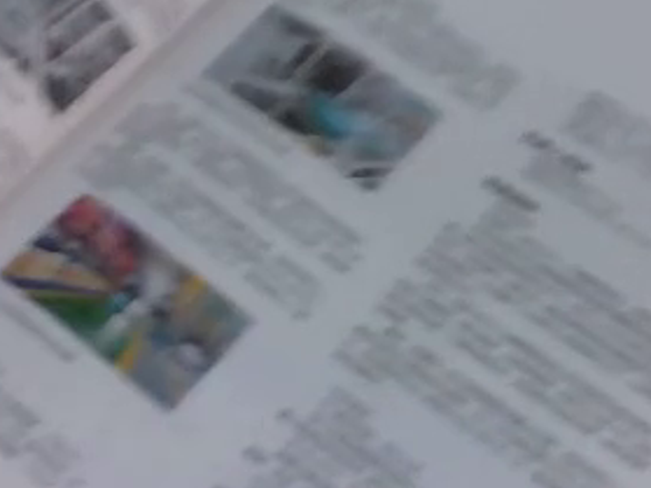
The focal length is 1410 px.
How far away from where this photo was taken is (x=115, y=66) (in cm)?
43.3

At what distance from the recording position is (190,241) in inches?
15.98

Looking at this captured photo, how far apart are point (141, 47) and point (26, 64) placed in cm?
3.8

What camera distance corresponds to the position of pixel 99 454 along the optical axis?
376 mm

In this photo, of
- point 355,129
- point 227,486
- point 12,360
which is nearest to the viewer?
point 227,486

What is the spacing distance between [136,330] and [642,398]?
13.9 centimetres

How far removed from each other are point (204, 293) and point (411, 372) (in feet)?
0.209

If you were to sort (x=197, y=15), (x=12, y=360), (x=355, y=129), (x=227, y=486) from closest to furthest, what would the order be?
(x=227, y=486)
(x=12, y=360)
(x=355, y=129)
(x=197, y=15)

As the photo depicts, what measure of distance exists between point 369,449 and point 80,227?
4.34 inches

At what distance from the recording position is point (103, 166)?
42.1 cm

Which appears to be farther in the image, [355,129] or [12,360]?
[355,129]

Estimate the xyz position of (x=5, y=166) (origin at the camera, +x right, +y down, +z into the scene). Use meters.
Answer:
(-0.094, -0.023, 0.417)

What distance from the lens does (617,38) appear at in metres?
0.431

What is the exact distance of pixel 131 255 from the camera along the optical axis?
0.405 m

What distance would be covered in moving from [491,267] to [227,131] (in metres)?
0.091

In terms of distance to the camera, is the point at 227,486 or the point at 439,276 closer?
the point at 227,486

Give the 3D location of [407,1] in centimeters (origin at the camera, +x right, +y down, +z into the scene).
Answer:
(2.6, -7.6, 44.4)

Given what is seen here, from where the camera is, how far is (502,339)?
0.381 meters

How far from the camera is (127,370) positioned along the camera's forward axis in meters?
0.387

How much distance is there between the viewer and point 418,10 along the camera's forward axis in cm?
44.2

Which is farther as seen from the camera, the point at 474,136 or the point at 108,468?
the point at 474,136

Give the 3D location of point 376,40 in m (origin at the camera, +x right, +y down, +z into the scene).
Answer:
(0.016, -0.062, 0.437)

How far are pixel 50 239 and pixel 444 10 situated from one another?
14.0 centimetres
